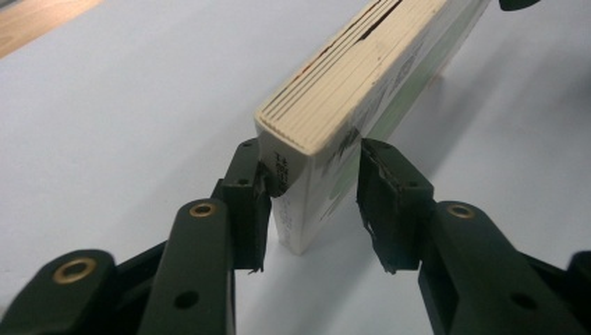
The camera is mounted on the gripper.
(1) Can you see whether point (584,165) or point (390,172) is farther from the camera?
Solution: Point (584,165).
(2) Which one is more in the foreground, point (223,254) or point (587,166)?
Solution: Point (223,254).
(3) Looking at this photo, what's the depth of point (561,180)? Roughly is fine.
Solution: 20 centimetres.
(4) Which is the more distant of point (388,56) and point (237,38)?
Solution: Point (237,38).
